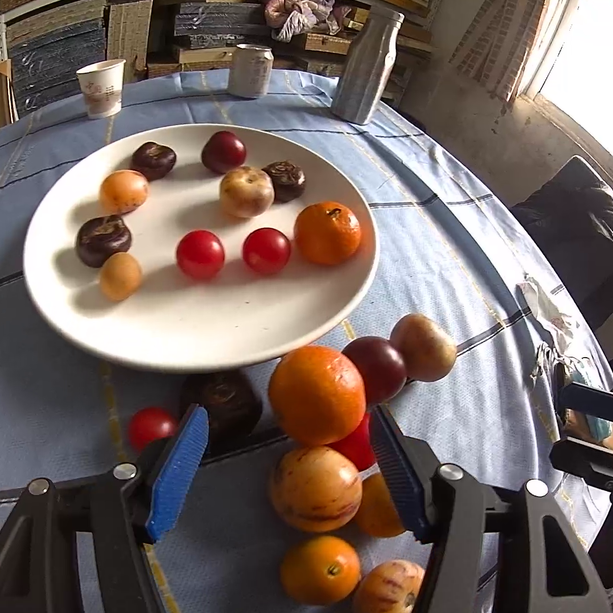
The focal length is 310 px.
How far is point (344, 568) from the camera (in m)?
0.106
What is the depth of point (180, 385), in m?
0.169
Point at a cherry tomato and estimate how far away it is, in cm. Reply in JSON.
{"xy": [265, 251], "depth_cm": 18.6}
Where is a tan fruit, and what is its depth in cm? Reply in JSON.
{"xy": [316, 487], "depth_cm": 12.0}
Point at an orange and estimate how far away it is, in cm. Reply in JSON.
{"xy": [316, 386], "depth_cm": 12.5}
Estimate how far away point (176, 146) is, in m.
0.249
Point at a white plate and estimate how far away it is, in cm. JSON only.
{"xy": [177, 324], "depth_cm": 17.4}
